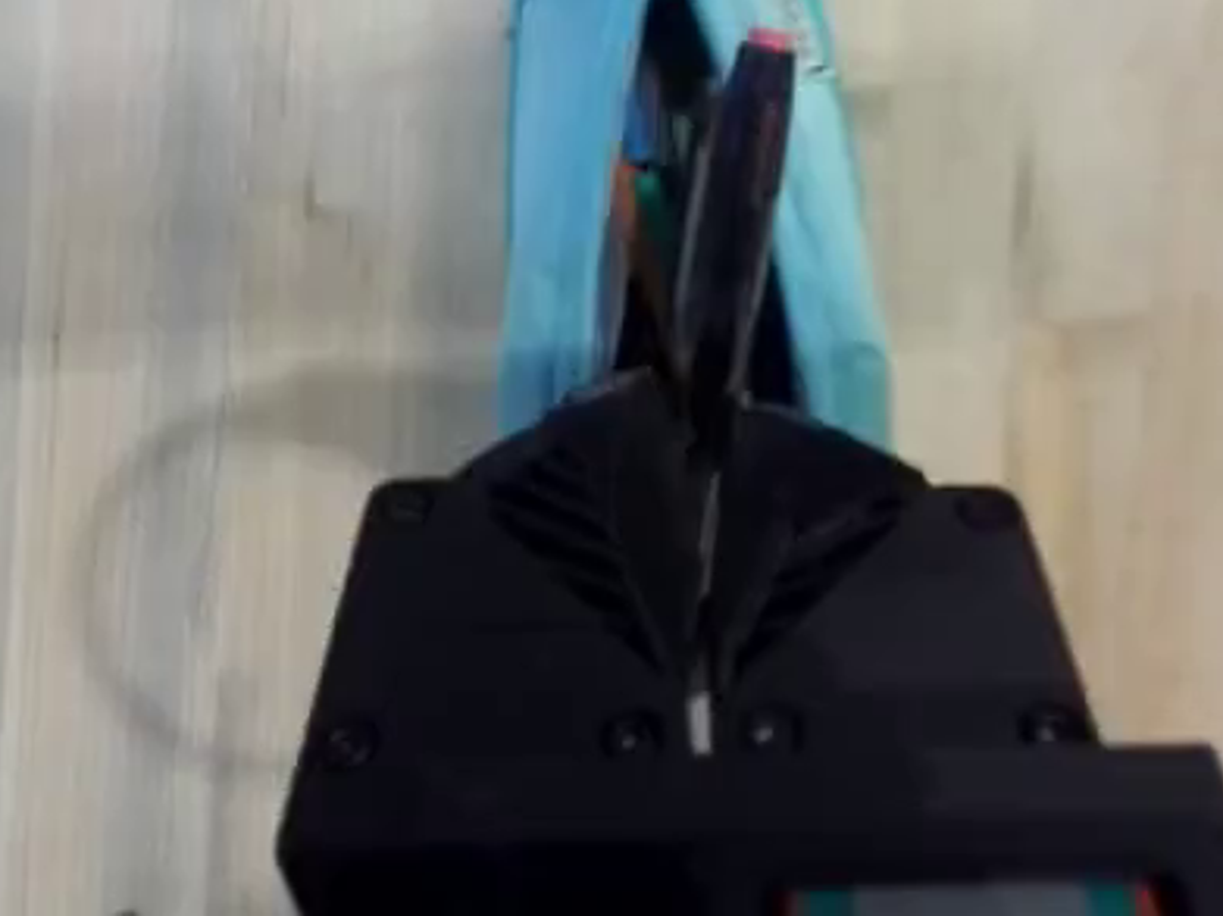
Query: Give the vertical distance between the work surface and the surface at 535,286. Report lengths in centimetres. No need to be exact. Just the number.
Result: 8
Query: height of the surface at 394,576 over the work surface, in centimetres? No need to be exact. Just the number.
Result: 21
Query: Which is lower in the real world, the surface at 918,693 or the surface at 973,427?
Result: surface at 973,427
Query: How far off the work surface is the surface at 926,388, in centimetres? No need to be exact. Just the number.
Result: 0
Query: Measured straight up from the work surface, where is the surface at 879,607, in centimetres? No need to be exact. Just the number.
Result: 22
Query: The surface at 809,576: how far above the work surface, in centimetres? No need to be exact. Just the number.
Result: 22
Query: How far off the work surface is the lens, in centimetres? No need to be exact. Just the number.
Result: 33
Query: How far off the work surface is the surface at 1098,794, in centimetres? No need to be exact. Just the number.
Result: 25
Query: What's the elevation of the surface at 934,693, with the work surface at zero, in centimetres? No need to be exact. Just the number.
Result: 24
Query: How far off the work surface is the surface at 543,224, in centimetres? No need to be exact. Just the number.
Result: 8
